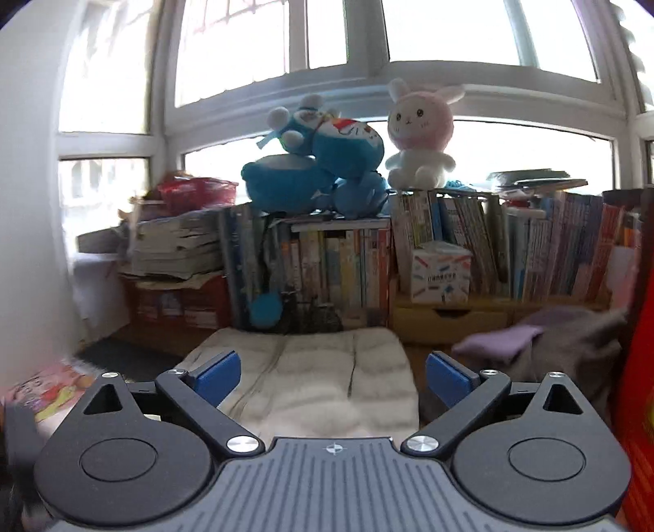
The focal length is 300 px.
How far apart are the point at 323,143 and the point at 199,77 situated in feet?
2.008

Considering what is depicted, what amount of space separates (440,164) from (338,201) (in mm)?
222

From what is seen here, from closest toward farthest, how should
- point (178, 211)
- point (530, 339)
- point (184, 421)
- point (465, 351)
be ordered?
point (184, 421)
point (530, 339)
point (465, 351)
point (178, 211)

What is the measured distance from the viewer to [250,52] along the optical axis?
703 millimetres

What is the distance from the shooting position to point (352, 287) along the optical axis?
627 millimetres

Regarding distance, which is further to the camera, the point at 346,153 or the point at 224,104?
the point at 224,104

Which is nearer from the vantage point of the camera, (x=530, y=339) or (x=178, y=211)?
(x=530, y=339)

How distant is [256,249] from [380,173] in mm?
304

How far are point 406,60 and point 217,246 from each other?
0.637m

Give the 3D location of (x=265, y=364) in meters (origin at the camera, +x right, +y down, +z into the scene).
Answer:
(-0.115, 0.131, 0.490)

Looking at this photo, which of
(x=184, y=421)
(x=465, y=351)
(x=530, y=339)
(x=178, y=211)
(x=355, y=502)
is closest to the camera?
(x=355, y=502)

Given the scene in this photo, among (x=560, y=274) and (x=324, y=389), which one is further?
(x=560, y=274)

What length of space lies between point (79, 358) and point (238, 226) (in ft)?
1.656

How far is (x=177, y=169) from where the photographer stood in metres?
0.852

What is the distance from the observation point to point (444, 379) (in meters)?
0.116

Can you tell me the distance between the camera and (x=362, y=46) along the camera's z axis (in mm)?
594

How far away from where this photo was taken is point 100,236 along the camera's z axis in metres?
0.645

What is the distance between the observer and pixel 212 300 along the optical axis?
25.92 inches

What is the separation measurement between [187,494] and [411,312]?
0.555 metres

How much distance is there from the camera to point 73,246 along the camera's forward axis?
575 millimetres

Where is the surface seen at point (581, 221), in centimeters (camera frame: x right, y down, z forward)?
(49.1, -12.8, 45.6)

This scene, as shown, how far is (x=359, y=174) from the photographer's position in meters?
0.576

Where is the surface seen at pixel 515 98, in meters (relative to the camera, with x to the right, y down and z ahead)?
(0.437, -0.452, 0.543)
